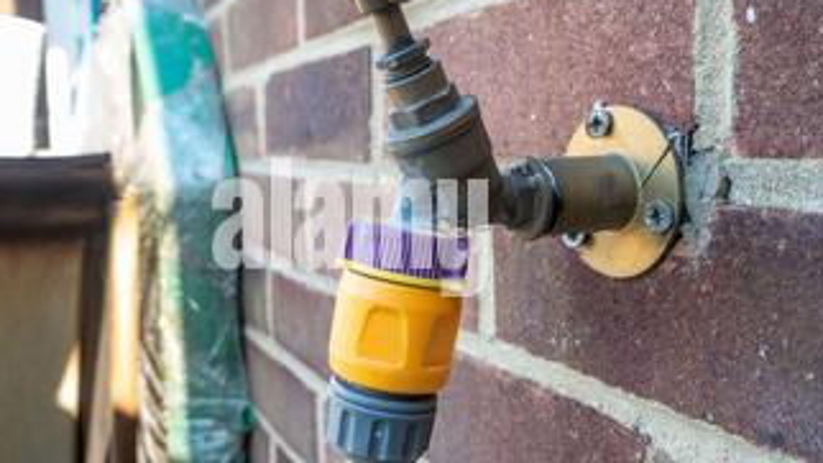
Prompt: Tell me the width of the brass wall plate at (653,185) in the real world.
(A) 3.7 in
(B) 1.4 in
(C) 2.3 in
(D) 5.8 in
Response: C

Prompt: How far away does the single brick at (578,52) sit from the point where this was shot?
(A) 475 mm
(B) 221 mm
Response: A

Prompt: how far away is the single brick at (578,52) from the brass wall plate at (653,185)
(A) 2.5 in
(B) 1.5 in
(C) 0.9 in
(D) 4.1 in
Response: A

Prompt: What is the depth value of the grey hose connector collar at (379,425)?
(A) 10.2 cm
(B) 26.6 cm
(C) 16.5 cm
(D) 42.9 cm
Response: D

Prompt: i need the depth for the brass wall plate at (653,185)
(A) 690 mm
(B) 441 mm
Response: B

